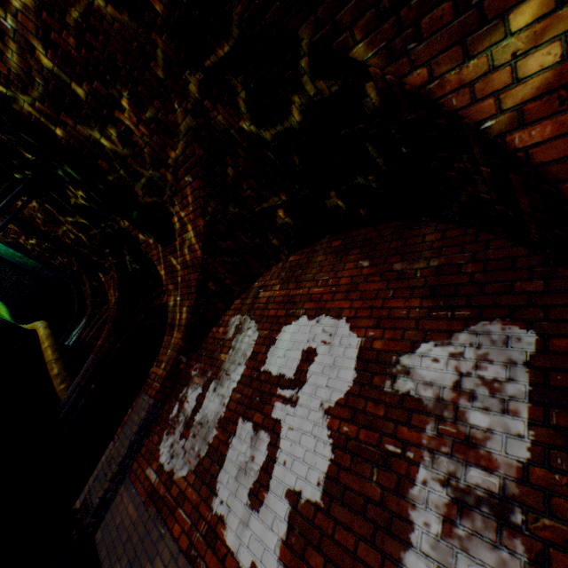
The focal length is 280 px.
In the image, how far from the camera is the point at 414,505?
1499 mm

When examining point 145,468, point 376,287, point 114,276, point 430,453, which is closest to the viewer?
point 430,453

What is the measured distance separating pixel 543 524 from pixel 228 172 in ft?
11.0

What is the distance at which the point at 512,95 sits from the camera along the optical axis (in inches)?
49.4

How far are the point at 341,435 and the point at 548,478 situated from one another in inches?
42.6

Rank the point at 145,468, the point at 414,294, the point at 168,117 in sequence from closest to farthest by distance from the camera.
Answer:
the point at 414,294
the point at 168,117
the point at 145,468

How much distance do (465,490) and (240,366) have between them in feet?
7.56

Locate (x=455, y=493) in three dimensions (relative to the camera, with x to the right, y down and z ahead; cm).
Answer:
(86, 104, 142)

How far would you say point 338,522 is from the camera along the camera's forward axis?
1.70 m

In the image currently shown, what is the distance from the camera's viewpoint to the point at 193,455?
2.93m

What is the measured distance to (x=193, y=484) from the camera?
270cm

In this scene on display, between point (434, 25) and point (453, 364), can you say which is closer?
point (434, 25)

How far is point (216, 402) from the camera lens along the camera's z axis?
316 centimetres

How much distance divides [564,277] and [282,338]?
2.22 meters

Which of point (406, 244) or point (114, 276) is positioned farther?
point (114, 276)

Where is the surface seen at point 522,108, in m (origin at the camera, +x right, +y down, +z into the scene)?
(1.04, -0.77, 1.24)

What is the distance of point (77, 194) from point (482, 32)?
620 centimetres

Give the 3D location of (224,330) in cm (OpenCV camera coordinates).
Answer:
(-84, 65, 397)

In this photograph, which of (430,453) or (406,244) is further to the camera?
(406,244)

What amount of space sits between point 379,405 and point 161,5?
314cm

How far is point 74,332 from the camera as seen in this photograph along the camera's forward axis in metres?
14.9

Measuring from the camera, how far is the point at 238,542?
2061mm

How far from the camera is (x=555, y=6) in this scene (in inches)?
43.1
